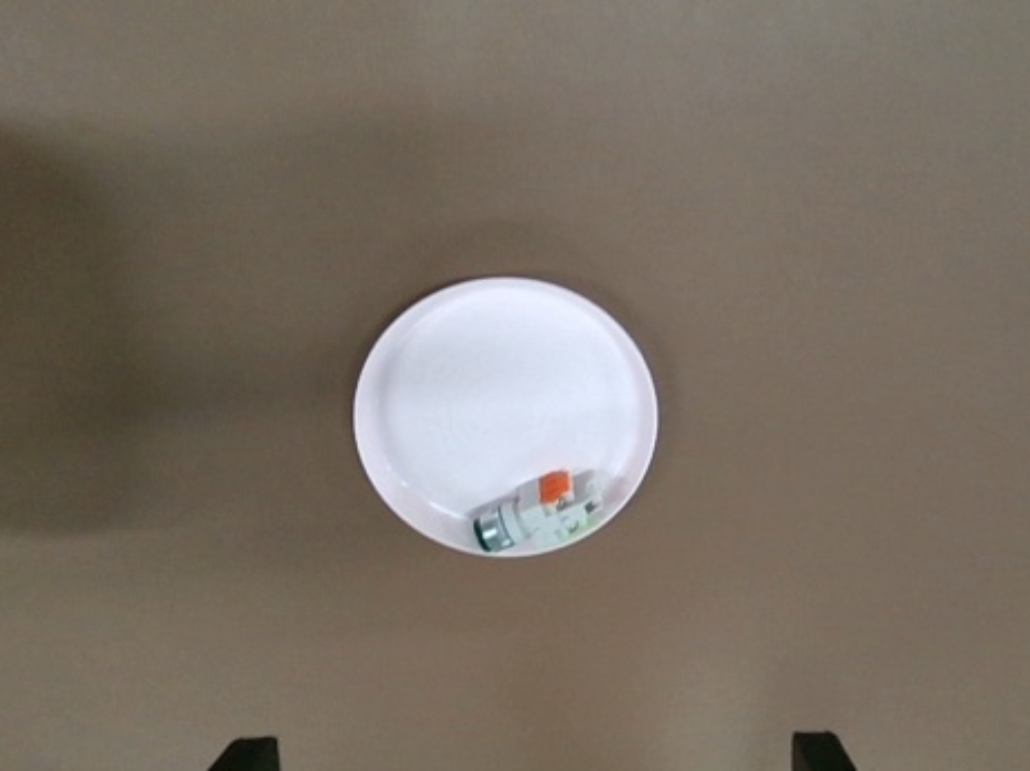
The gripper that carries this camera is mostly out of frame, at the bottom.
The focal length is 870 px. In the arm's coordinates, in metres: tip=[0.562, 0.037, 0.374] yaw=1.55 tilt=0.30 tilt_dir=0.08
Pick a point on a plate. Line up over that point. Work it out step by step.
Plate: pixel (497, 385)
Where the gripper would land: (550, 283)
Offset right in the picture ≈ -0.035 m
Offset up in the picture ≈ -0.065 m
Picture right, in the arm's axes = (cos(yaw), sin(yaw)) = (cos(1.55), sin(1.55)) = (0.021, 1.000)
Picture up, in the arm's axes = (-sin(yaw), cos(yaw)) = (-1.000, 0.021)
Move = offset right × picture right + offset up × picture up = -0.035 × (0.021, 1.000) + (-0.065) × (-1.000, 0.021) = (0.064, -0.036) m
Goal = tip + move = (0.562, 0.037) + (0.064, -0.036) = (0.626, 0.001) m
Length of the move = √(0.064² + (-0.036)²) = 0.073 m
Lined up already (within 0.02 m)? 0.073 ≥ 0.02, so no
